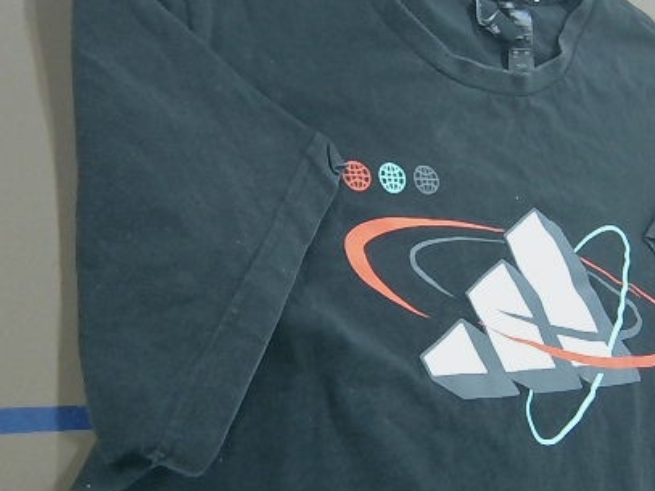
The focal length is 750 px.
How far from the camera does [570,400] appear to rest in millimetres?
435

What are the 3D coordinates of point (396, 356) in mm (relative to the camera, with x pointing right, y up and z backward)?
(36, -58, -388)

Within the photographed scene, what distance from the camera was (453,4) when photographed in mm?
486

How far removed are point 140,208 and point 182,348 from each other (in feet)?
0.225

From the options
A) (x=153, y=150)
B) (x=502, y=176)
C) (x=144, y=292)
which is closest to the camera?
(x=144, y=292)

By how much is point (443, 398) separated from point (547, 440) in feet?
0.245

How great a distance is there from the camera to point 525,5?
517mm

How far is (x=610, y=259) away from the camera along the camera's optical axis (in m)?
0.486

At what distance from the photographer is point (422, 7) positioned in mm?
471

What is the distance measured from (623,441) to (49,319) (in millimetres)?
333

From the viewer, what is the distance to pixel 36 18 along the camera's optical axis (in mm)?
358

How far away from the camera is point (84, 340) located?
1.045 ft

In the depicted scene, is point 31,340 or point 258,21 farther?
point 258,21

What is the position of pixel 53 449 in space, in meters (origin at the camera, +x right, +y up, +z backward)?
(-0.110, -0.083, -0.306)

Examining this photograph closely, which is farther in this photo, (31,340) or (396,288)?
(396,288)

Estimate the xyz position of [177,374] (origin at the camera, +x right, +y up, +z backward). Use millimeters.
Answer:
(-64, -55, -323)

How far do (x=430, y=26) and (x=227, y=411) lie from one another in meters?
0.276

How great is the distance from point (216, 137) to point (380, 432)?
16.8cm

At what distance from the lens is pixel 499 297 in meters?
0.433

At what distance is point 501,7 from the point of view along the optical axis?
50.3 cm

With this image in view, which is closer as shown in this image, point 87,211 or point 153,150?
point 87,211

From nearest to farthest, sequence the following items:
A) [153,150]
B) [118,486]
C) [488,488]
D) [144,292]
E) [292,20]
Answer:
[118,486] → [144,292] → [153,150] → [488,488] → [292,20]
